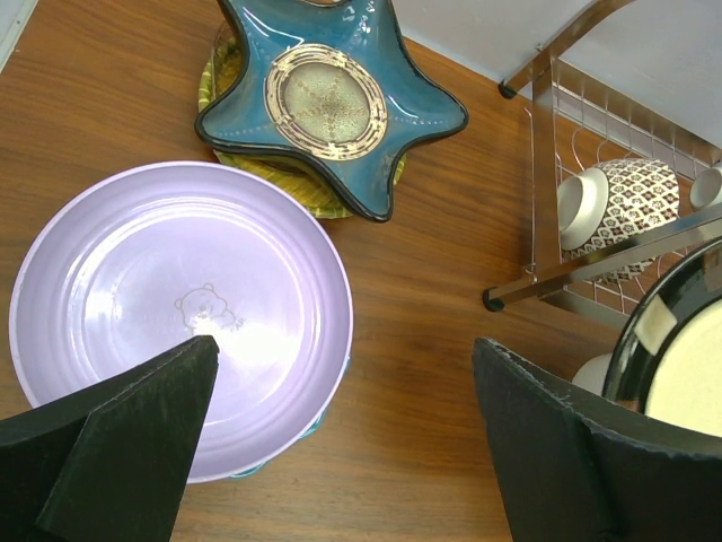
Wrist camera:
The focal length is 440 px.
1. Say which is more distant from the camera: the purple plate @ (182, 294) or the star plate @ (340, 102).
the star plate
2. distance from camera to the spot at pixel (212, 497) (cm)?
28.2 cm
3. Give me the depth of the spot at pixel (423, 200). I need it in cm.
41.9 cm
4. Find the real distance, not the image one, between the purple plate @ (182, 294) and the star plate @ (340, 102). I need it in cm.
19.8 cm
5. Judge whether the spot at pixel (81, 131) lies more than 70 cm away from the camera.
no
